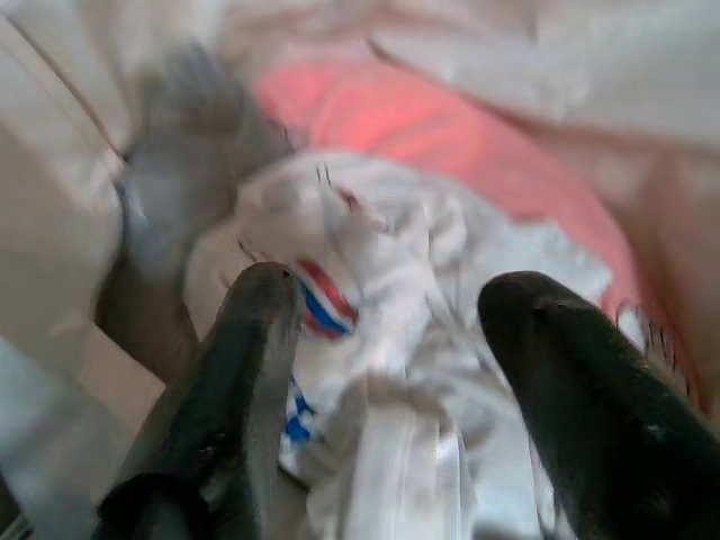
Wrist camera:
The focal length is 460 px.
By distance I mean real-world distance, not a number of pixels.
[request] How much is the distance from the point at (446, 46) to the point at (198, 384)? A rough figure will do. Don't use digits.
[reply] Twenty-four centimetres
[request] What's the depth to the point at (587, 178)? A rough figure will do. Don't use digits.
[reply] Twenty-seven centimetres
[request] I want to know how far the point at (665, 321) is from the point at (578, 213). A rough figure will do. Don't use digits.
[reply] Eight centimetres
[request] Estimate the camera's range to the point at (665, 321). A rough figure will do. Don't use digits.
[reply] Twenty-seven centimetres
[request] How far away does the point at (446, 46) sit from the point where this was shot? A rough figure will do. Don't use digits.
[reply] Twenty-five centimetres
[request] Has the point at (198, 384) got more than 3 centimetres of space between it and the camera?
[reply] Yes
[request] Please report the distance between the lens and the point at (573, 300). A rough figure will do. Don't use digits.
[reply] Eight centimetres
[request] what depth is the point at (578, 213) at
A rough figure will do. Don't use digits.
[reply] Twenty-seven centimetres
